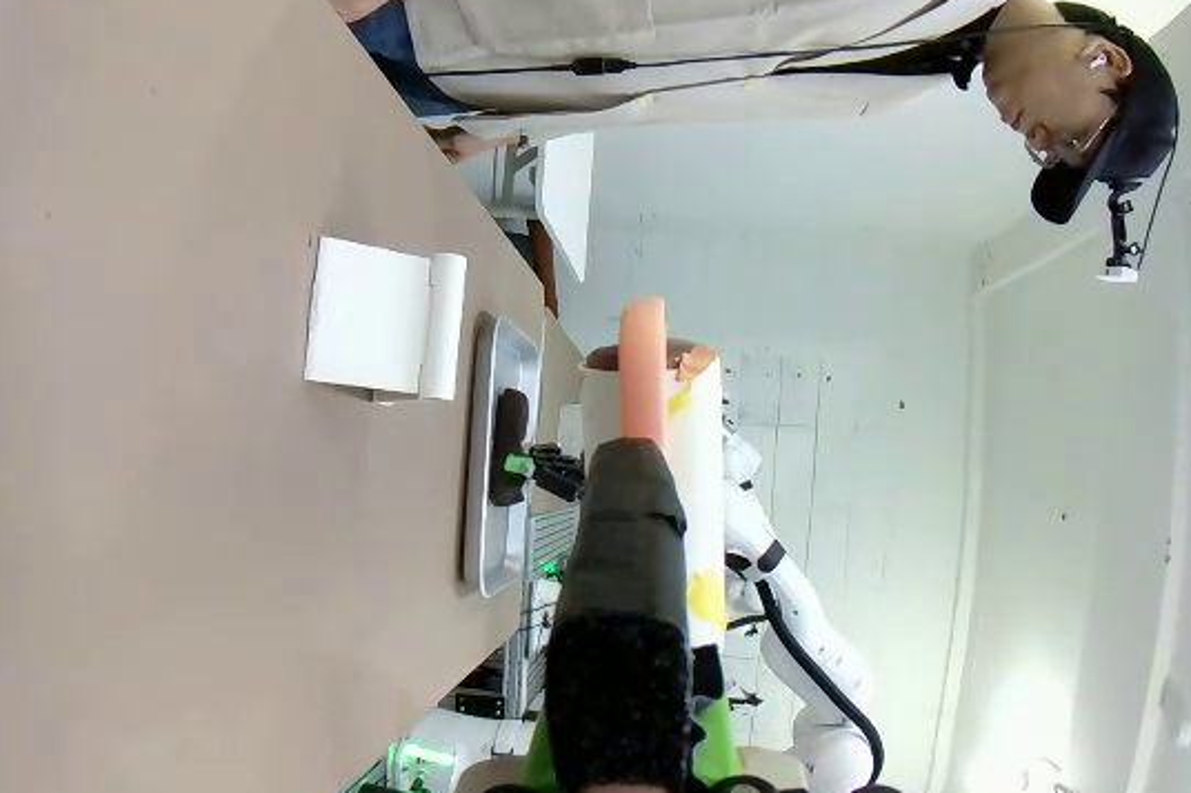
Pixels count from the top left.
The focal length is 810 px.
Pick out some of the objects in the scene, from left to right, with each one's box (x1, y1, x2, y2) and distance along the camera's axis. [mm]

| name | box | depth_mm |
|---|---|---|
| white paper towel roll | [418, 253, 467, 400] | 572 |
| silver metal tray | [464, 315, 540, 598] | 1126 |
| white chair | [489, 133, 596, 280] | 1425 |
| black baseball cap | [1031, 2, 1180, 224] | 666 |

